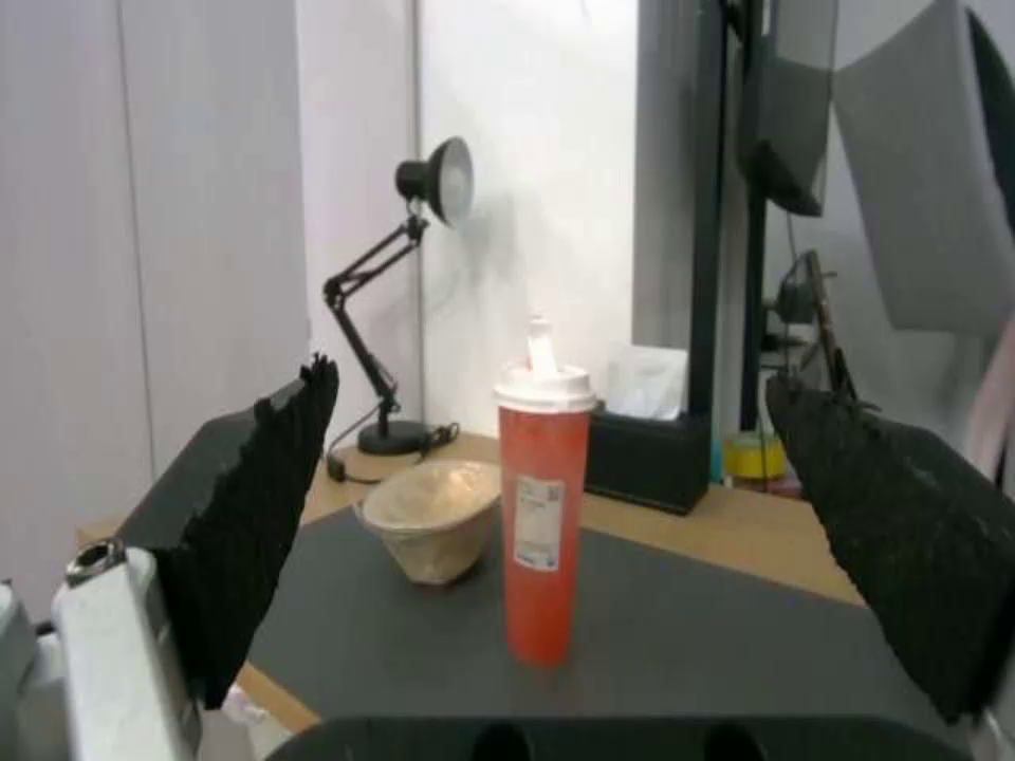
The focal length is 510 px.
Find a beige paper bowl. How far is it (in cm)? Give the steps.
Position in the image: (439, 493)
Endpoints: (408, 469), (480, 555)
Span in pixels = √((480 - 408)² + (555 - 469)²) = 112 px
Actual span ≈ 13.9 cm
Depth = focal length × actual span / span in pixels = 510 × 13.9 / 112 = 63.3 cm
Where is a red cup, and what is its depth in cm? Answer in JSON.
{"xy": [545, 408], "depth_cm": 40.3}
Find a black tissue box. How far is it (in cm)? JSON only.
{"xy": [653, 463], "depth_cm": 75.7}
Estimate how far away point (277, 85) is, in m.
1.32
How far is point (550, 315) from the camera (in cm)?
103.6
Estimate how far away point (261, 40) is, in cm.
128.2
